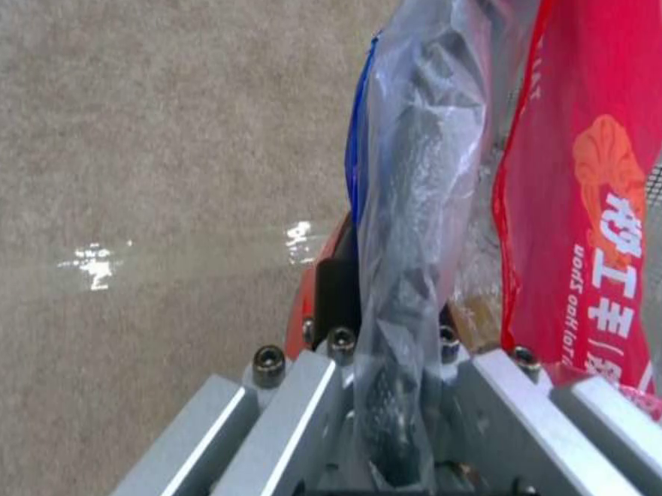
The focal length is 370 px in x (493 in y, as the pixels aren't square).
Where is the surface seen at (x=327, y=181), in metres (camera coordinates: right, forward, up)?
(-0.004, 0.503, 0.069)

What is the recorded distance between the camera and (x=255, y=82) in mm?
533

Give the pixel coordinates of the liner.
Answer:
[413, 208]

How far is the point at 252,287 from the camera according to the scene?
1.395ft

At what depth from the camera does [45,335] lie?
1.176 ft

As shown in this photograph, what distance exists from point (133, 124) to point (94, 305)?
0.181 m

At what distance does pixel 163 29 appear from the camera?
1.734ft

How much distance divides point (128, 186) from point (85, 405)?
7.40 inches

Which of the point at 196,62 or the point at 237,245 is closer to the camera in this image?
the point at 237,245

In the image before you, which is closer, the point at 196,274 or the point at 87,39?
the point at 196,274

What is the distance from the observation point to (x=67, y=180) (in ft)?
1.370

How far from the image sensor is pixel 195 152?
469mm

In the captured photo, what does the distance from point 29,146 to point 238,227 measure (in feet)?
0.806

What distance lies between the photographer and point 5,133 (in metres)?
0.420

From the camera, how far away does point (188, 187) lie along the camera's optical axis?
0.450 metres

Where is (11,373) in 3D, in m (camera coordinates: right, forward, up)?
(-0.298, 0.341, -0.088)

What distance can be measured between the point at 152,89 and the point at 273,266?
247 millimetres

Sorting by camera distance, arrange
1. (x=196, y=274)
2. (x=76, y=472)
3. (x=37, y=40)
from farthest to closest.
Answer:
1. (x=37, y=40)
2. (x=196, y=274)
3. (x=76, y=472)
